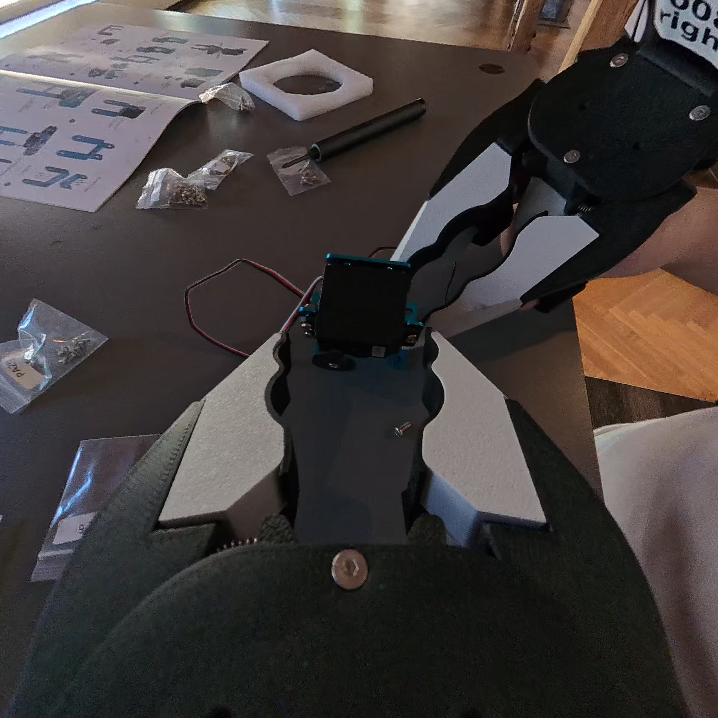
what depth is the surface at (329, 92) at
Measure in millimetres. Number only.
377
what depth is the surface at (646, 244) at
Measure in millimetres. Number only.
162
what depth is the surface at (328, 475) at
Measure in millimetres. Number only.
157
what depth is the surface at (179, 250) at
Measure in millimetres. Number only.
234
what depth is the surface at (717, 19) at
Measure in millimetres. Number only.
99
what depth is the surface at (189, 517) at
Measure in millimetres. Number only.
62
